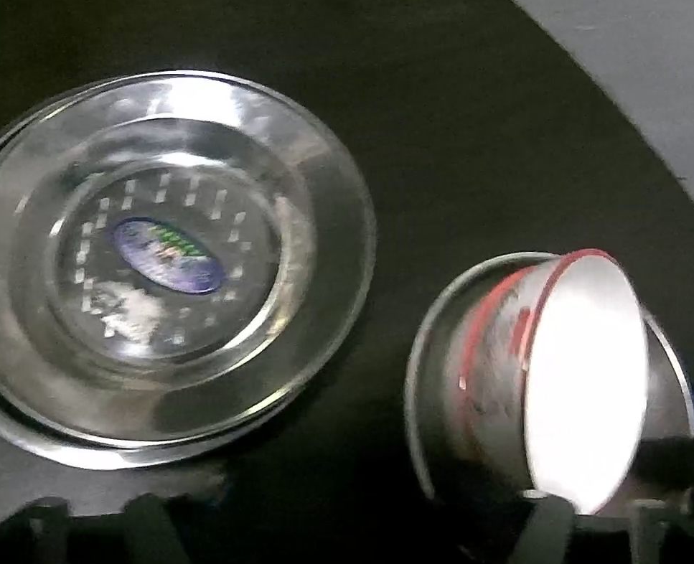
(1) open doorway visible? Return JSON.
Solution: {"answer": false}
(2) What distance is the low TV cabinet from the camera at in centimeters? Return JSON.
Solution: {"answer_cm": null}
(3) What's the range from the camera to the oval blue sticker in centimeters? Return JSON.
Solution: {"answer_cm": 20.3}
